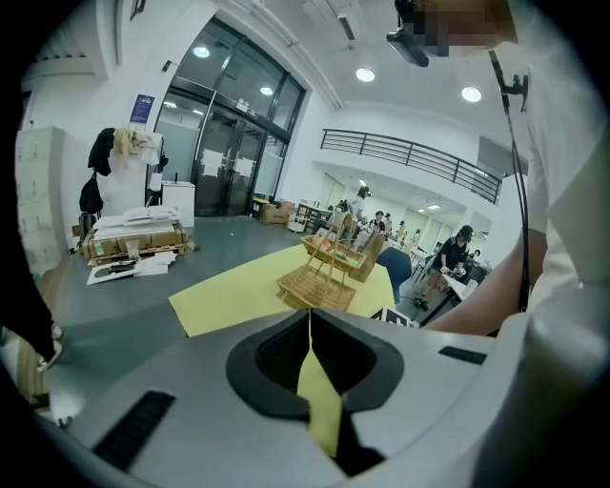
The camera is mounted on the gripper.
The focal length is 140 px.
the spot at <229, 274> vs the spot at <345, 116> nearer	The spot at <229, 274>.
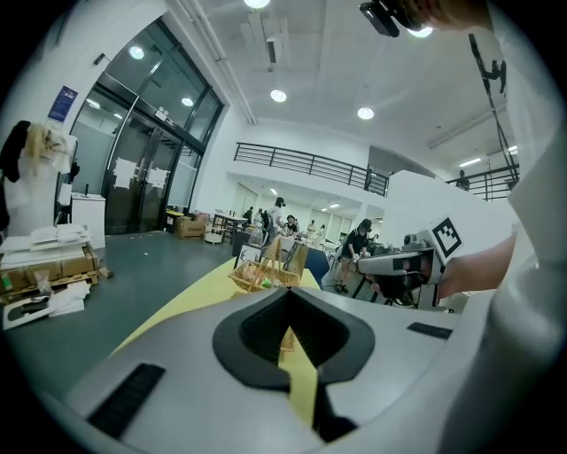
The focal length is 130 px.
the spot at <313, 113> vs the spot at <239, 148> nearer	The spot at <313, 113>.
